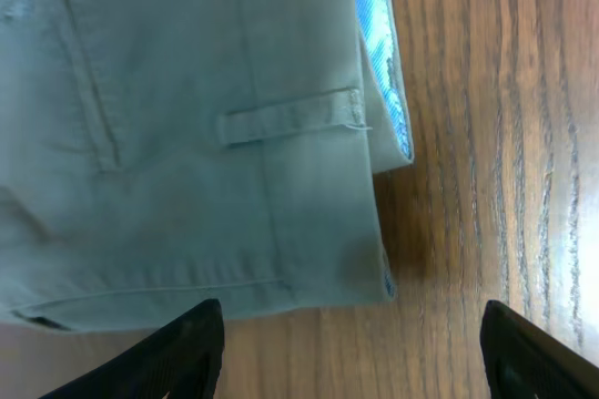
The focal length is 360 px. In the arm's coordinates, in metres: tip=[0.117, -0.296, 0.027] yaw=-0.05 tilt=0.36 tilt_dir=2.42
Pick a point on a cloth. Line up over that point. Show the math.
Cloth: at (201, 134)
Spot straight below the gripper: (370, 292)
Offset right in the image ~ -0.061 m
Offset up in the image ~ 0.050 m
Image right, in the arm's axes = (cos(yaw), sin(yaw)) = (cos(-0.05), sin(-0.05)) = (0.999, -0.050)
Image up, in the arm's axes = (-sin(yaw), cos(yaw)) = (0.050, 0.999)
Move = offset right * image right + offset up * image up = -0.061 * (0.999, -0.050) + 0.050 * (0.050, 0.999) = (-0.058, 0.053) m
New position = tip + move = (0.117, -0.296) + (-0.058, 0.053) = (0.059, -0.243) m
Distance to move = sqrt((-0.058)**2 + 0.053**2) = 0.079 m
Lined up before moving (within 0.02 m)? 0.079 >= 0.02, so no
